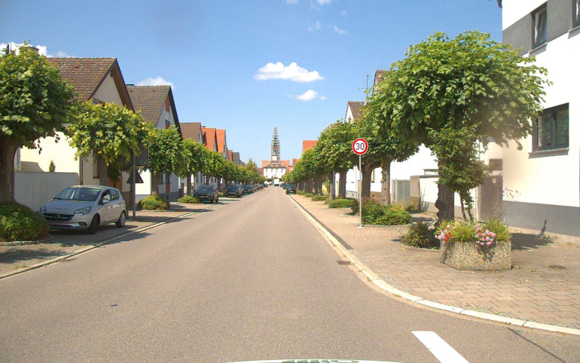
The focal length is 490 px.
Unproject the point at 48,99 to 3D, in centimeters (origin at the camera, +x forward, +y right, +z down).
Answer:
(1248, -630, -192)

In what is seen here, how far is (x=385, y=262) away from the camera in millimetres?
10480

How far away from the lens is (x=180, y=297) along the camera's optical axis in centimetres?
678

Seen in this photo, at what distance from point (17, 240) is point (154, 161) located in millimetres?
15763

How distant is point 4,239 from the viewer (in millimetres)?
12510

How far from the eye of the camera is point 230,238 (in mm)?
15016

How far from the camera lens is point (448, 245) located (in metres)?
9.61

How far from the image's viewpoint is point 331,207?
32301 millimetres

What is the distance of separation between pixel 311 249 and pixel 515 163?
746 centimetres

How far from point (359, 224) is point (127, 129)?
10414 mm

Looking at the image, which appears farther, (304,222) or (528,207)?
(304,222)

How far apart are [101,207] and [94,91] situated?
13.2 m

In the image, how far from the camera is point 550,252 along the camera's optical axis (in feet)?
36.0

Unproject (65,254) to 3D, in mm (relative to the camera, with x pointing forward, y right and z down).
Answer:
(12277, -5766, 1821)

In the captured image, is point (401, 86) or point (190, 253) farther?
point (190, 253)

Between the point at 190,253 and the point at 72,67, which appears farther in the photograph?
the point at 72,67

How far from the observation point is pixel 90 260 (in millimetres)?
11466

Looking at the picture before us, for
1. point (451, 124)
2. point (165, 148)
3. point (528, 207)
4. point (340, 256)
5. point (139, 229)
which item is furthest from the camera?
point (165, 148)

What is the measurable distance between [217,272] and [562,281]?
5.90 m

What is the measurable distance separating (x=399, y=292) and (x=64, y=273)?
6562 mm

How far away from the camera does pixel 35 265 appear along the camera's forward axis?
36.2 ft

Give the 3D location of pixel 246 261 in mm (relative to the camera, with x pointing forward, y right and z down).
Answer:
(10505, -1031, 1700)

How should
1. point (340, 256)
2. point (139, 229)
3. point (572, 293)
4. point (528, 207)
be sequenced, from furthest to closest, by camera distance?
point (139, 229), point (528, 207), point (340, 256), point (572, 293)
